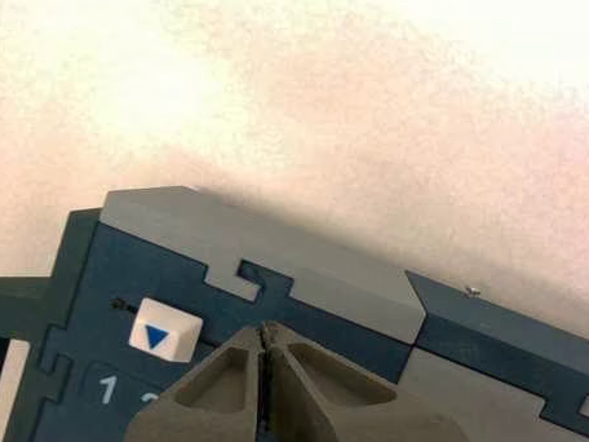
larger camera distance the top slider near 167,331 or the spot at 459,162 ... the spot at 459,162
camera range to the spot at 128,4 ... 248mm
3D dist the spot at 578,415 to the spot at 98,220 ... 146mm
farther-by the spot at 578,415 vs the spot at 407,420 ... 71mm
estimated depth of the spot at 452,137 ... 238mm
